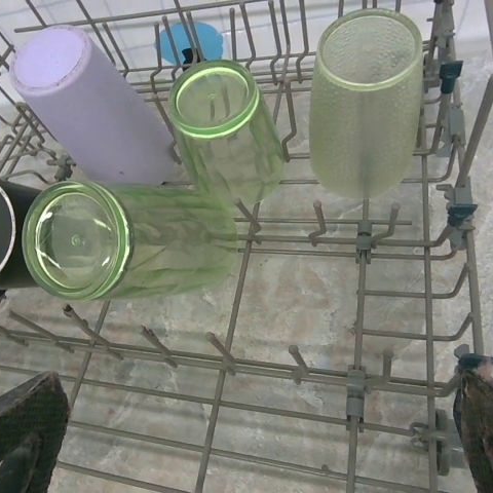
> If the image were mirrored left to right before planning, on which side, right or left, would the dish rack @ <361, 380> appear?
Left
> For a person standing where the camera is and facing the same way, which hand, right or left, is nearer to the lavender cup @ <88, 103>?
Left
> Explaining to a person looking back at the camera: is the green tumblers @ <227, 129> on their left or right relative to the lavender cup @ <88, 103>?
Left
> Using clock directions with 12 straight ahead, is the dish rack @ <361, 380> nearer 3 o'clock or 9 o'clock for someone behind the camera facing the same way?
3 o'clock
